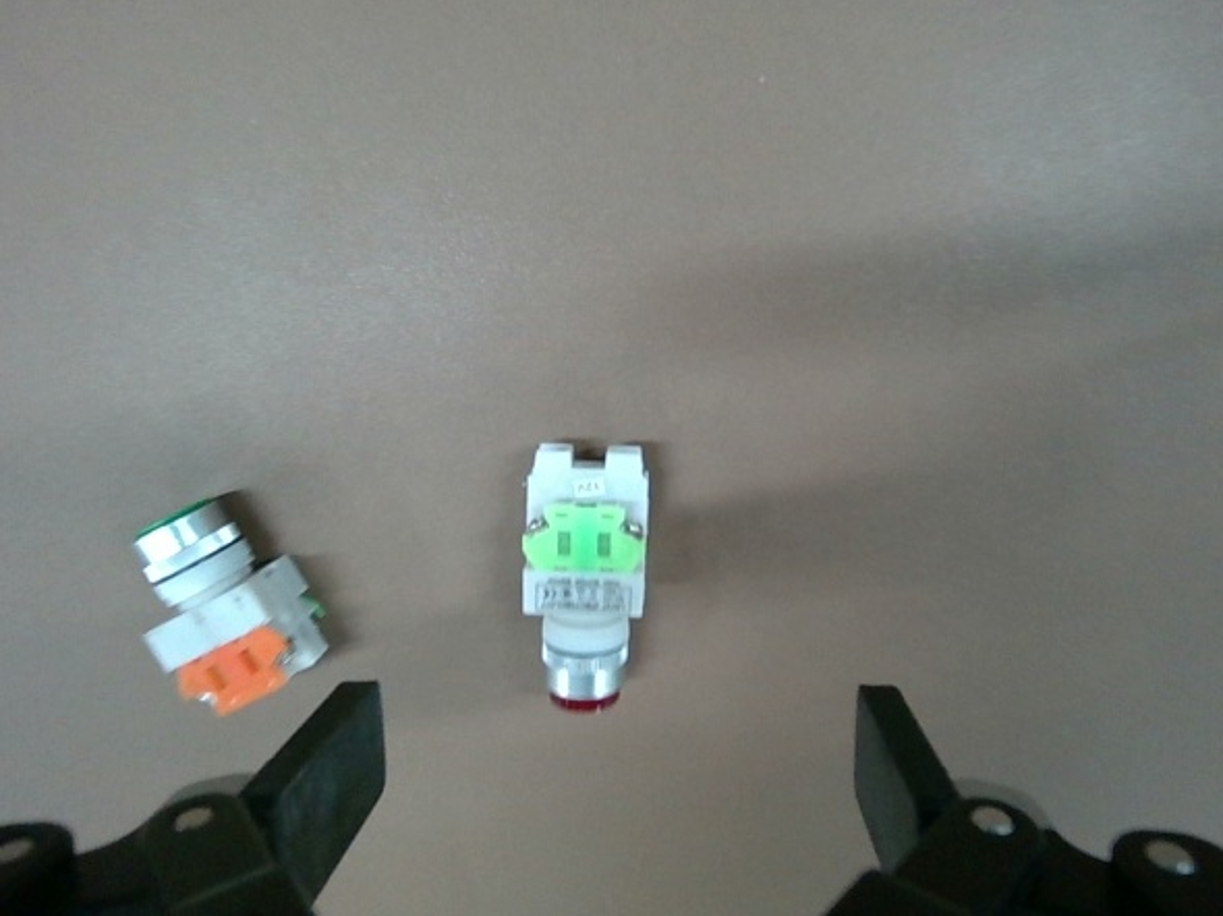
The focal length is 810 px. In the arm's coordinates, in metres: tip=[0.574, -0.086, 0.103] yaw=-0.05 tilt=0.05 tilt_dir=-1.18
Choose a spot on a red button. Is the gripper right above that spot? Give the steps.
Red button: at (589, 577)
Going straight down, the gripper lands at: (631, 592)
Offset right in the image ~ -0.013 m
Offset up in the image ~ 0.005 m
Image right, in the arm's axes = (cos(yaw), sin(yaw)) = (cos(-0.05), sin(-0.05)) = (0.999, -0.050)
Image up, in the arm's axes = (-sin(yaw), cos(yaw)) = (0.050, 0.999)
Move = offset right * image right + offset up * image up = -0.013 * (0.999, -0.050) + 0.005 * (0.050, 0.999) = (-0.013, 0.006) m
Goal = tip + move = (0.574, -0.086) + (-0.013, 0.006) = (0.561, -0.080) m
Distance to move = sqrt((-0.013)**2 + 0.006**2) = 0.014 m
Lined up (within 0.02 m)? 0.014 < 0.02, so yes
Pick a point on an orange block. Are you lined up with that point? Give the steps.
Orange block: at (224, 616)
Going straight down, the gripper lands at: (631, 592)
Offset right in the image ~ -0.124 m
Offset up in the image ~ -0.003 m
Image right, in the arm's axes = (cos(yaw), sin(yaw)) = (cos(-0.05), sin(-0.05)) = (0.999, -0.050)
Image up, in the arm's axes = (-sin(yaw), cos(yaw)) = (0.050, 0.999)
Move = offset right * image right + offset up * image up = -0.124 * (0.999, -0.050) + (-0.003) * (0.050, 0.999) = (-0.124, 0.003) m
Goal = tip + move = (0.574, -0.086) + (-0.124, 0.003) = (0.450, -0.083) m
Distance to move = sqrt((-0.124)**2 + 0.003**2) = 0.124 m
Lined up (within 0.02 m)? 0.124 >= 0.02, so no
